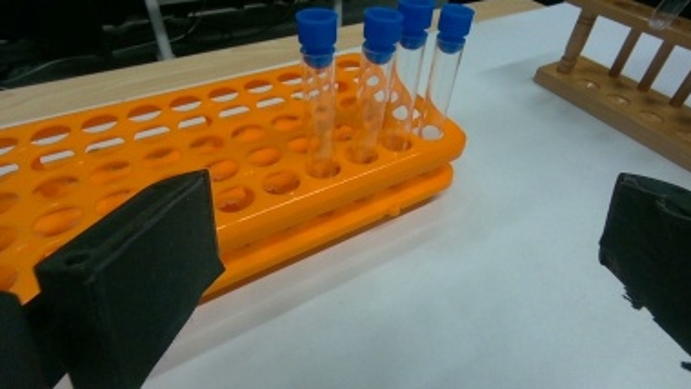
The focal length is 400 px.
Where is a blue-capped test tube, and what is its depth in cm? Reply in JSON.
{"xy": [315, 20], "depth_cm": 15.0}
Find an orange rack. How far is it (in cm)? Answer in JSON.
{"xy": [71, 162], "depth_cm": 19.1}
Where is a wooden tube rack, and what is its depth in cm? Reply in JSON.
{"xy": [690, 137], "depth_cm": 30.4}
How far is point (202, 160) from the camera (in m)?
0.198
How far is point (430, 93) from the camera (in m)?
0.213
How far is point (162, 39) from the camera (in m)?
1.492
